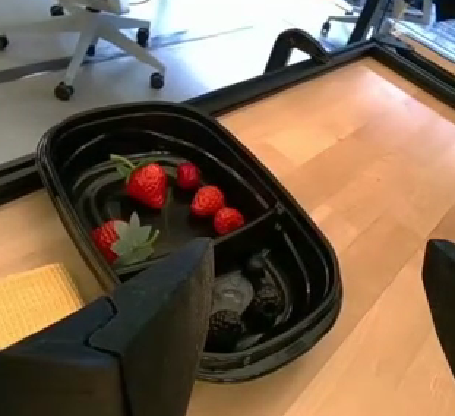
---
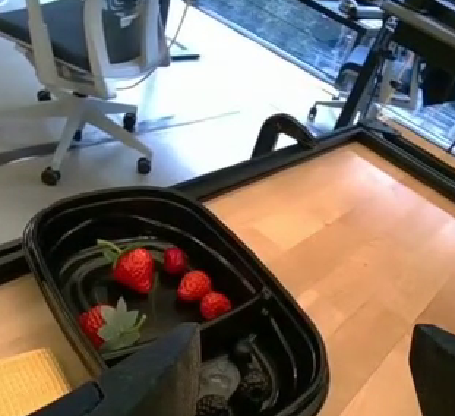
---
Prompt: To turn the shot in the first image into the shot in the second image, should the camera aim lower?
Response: No.

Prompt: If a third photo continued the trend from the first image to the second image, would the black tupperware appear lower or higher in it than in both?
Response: Lower.

